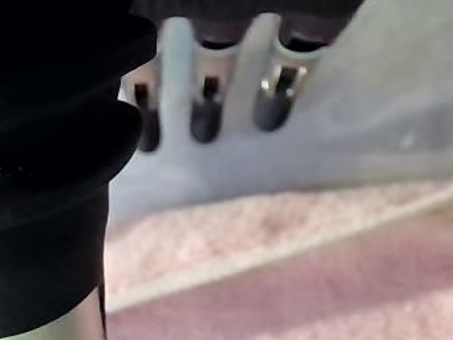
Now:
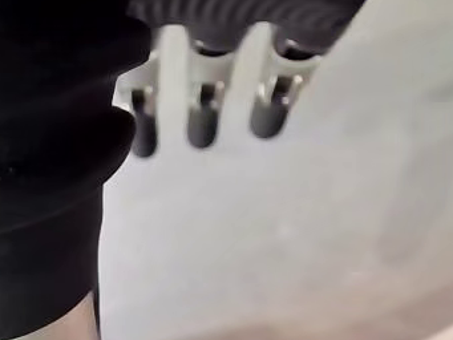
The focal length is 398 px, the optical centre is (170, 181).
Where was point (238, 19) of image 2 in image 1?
on the gripper
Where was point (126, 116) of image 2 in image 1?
on the gripper
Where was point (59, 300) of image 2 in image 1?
on the gripper
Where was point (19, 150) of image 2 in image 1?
on the gripper
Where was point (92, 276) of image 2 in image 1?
on the gripper
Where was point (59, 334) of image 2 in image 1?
on the gripper
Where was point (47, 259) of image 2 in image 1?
on the gripper
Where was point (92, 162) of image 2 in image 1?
on the gripper
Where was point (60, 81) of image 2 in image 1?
on the gripper
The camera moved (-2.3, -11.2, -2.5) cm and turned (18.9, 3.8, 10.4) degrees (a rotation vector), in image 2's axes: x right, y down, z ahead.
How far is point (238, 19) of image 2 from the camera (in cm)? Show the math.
Match in image 1: it moves with the camera, so can't triangulate
Estimated depth ≈ 9.3 cm
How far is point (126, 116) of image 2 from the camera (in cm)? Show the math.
Match in image 1: it moves with the camera, so can't triangulate
Estimated depth ≈ 7.4 cm
